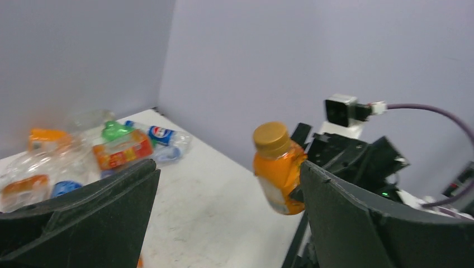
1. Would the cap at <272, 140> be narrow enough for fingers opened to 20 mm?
no
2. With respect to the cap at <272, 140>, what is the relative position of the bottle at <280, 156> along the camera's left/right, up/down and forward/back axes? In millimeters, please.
right 11 mm / down 17 mm / forward 12 mm
